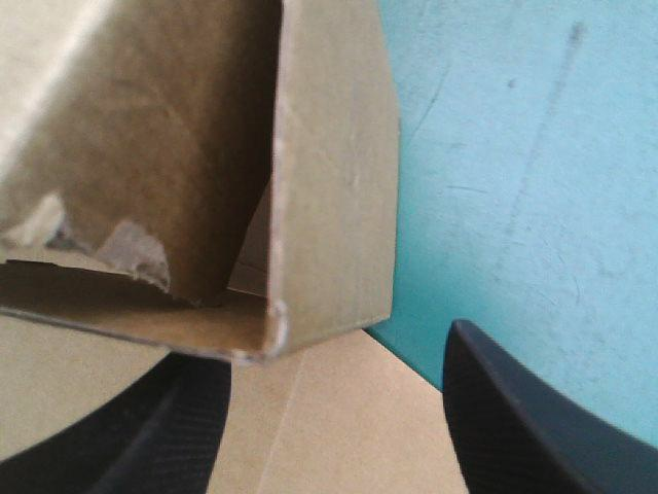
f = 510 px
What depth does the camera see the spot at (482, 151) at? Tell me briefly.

Roughly 0.252 m.

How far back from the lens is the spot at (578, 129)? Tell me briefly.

0.245 m, roughly.

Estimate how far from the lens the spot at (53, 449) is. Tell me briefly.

Roughly 0.070 m.

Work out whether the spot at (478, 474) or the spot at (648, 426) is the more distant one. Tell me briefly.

The spot at (648, 426) lies farther out.

